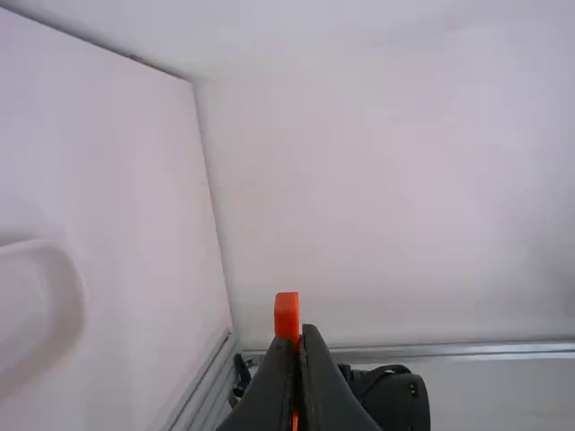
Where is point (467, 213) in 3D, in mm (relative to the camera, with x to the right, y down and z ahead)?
(436, -14, 884)

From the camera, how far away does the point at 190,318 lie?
777 millimetres

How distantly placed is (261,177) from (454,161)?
49.1 cm

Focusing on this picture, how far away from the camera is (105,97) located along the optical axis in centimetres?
56.8

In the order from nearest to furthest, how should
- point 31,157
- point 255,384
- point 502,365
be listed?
point 255,384 → point 31,157 → point 502,365

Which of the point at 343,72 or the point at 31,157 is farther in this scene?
the point at 343,72

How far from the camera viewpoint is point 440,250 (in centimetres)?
91.2

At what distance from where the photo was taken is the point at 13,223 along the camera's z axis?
39.0 centimetres

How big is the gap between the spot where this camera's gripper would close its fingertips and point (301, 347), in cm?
1.6

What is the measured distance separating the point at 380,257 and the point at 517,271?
0.35 metres

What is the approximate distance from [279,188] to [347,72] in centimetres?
33.7

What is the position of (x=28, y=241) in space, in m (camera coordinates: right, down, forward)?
(-0.285, 0.024, 0.370)

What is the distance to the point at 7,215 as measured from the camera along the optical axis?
0.39m

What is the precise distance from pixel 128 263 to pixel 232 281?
1.481 feet

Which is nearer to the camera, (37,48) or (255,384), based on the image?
(255,384)

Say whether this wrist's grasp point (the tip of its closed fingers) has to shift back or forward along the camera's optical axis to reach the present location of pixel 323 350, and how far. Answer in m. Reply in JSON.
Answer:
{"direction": "back", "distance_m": 0.017}

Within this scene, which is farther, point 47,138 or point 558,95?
point 558,95

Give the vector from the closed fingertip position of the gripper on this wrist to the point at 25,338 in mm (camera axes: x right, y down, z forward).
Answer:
(-301, 100, 293)

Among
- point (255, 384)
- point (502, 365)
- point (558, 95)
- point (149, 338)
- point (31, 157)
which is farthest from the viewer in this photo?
point (502, 365)

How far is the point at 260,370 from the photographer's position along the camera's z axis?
6.9cm

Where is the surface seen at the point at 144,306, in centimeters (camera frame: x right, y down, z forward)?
(-26.7, 15.5, 61.6)

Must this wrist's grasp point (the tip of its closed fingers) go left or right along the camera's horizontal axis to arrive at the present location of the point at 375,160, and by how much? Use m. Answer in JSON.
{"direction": "right", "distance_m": 0.205}

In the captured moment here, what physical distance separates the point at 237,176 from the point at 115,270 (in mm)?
469

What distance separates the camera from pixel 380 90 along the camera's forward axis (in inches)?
33.87

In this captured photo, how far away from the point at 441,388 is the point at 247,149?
838 mm

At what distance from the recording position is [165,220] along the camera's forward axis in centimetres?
71.9

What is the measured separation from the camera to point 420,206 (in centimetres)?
89.9
